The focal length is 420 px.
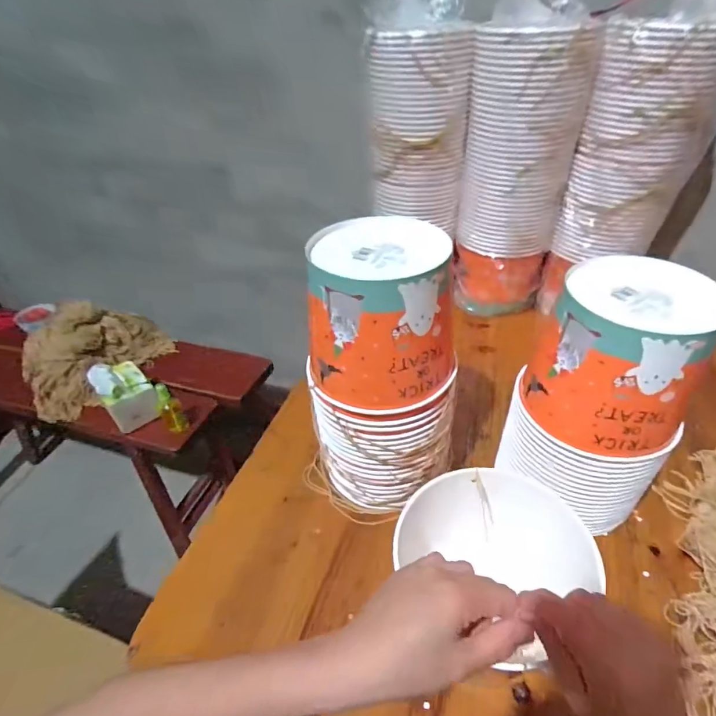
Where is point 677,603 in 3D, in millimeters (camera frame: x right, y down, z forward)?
(324, 249, 383)

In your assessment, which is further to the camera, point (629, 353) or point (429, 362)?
point (429, 362)

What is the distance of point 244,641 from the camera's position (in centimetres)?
39.3

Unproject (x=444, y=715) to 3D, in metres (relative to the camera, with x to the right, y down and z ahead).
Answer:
(0.077, 0.318, 0.339)

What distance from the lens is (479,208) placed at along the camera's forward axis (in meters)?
0.735

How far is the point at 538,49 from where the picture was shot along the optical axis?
0.566 meters

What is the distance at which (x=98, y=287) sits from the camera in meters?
1.064

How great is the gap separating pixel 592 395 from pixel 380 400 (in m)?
0.190

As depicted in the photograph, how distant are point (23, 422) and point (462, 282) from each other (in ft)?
4.366

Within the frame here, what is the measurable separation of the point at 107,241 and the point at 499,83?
90.3 cm

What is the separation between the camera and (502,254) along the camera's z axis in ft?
2.389

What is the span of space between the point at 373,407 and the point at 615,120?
0.553 metres

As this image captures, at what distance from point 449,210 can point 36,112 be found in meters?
0.756

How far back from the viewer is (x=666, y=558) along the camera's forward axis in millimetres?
427

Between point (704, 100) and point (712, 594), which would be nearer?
point (712, 594)

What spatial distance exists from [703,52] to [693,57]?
0.012m

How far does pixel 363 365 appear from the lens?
37.6 cm

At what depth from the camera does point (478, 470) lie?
0.391m

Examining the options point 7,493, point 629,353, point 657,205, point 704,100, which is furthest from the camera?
point 7,493

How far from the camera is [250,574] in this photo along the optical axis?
433 millimetres

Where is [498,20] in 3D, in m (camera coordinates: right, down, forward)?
(0.207, -0.488, 0.643)

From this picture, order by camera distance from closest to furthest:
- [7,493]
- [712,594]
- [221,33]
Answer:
[712,594] → [221,33] → [7,493]

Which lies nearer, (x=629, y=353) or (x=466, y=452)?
(x=629, y=353)
